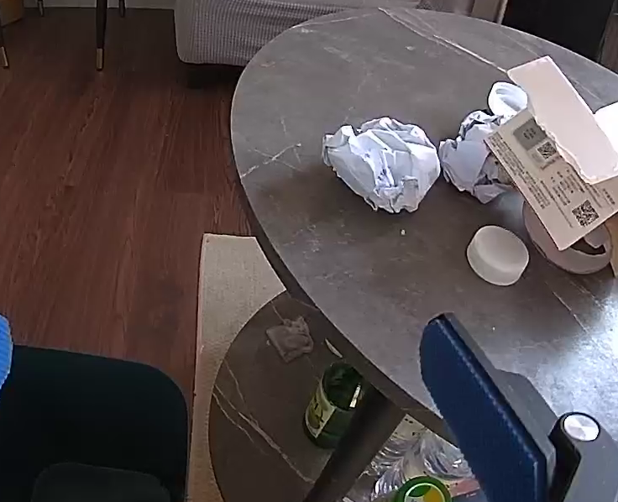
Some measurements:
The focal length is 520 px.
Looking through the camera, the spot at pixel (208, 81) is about 52 inches away.
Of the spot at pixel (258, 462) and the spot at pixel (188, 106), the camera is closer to the spot at pixel (258, 462).
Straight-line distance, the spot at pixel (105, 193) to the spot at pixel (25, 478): 23 inches.
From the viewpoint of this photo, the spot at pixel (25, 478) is 21 inches away.
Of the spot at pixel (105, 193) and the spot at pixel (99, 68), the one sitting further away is the spot at pixel (99, 68).
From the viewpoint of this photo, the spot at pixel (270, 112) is 12 inches away.
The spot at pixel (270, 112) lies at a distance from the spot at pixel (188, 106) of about 39 inches.
